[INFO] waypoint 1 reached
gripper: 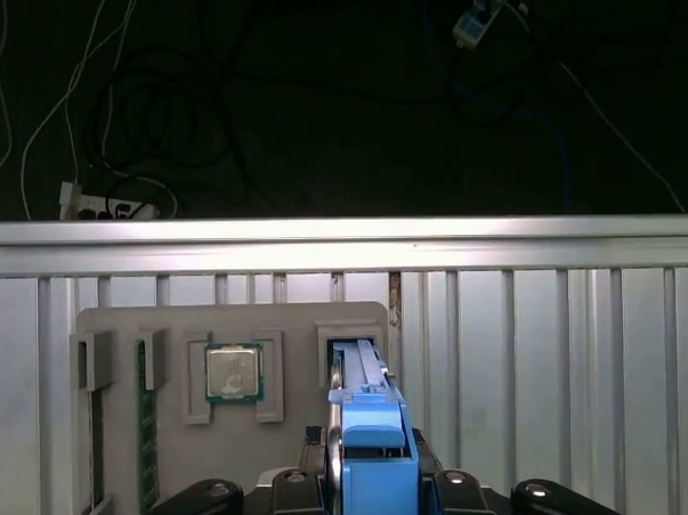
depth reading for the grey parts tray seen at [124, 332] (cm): 29
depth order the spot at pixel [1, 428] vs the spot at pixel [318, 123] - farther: spot at pixel [318, 123]
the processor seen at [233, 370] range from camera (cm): 29
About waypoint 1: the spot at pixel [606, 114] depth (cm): 119
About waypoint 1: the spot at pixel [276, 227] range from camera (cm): 31
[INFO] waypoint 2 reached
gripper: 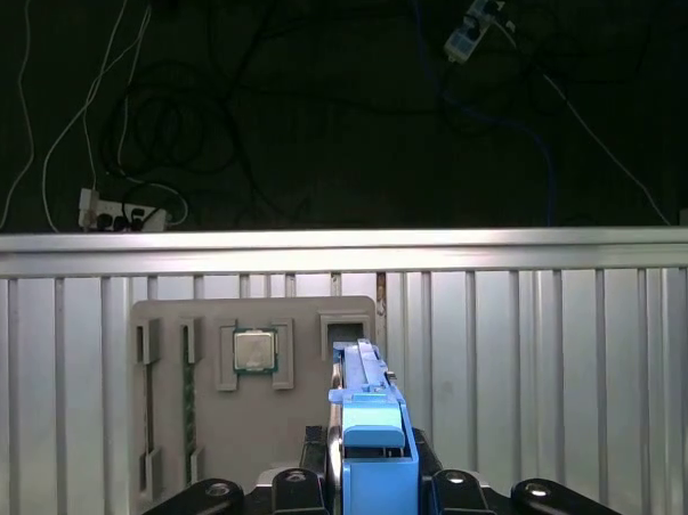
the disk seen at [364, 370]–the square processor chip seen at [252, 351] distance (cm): 21
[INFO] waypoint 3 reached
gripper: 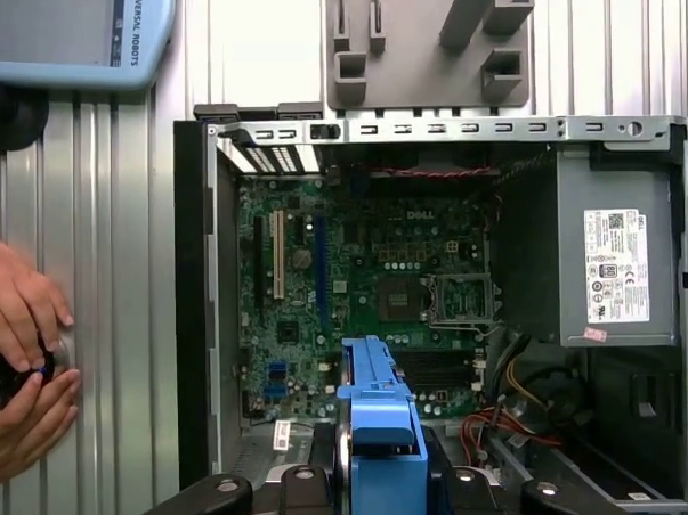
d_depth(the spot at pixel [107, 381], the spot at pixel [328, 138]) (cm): 17
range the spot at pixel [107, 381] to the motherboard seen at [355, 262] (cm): 29
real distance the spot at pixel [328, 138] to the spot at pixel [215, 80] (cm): 24
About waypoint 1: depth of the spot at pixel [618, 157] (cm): 119
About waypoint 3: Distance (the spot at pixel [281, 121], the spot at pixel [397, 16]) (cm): 25
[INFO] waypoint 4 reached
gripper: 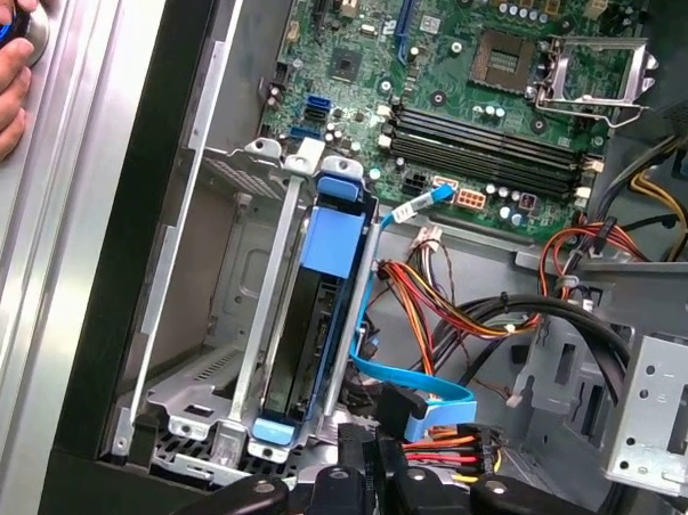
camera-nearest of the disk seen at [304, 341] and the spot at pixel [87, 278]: disk seen at [304, 341]
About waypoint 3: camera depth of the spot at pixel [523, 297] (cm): 37
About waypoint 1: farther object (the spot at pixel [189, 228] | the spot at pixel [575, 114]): spot at pixel [575, 114]
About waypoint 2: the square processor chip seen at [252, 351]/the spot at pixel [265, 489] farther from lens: square processor chip seen at [252, 351]
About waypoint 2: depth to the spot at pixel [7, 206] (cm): 121
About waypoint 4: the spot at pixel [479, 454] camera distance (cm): 17
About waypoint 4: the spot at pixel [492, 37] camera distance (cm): 33
